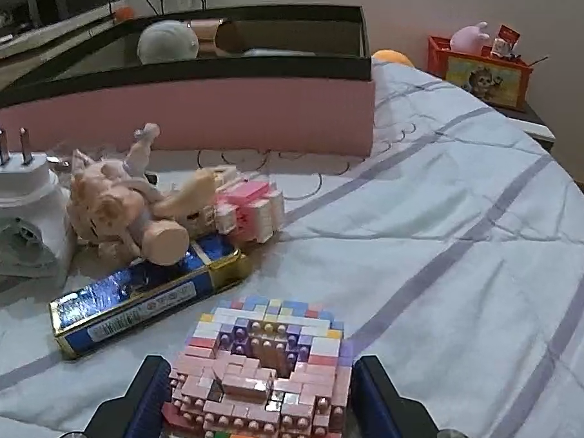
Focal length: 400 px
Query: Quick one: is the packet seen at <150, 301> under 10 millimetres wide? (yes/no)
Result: No
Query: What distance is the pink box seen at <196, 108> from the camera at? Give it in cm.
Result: 22.1 centimetres
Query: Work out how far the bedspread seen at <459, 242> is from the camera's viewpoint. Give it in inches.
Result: 6.2 inches
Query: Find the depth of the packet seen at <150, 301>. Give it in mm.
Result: 142 millimetres
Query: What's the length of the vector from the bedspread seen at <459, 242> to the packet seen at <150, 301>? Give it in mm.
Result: 130 millimetres
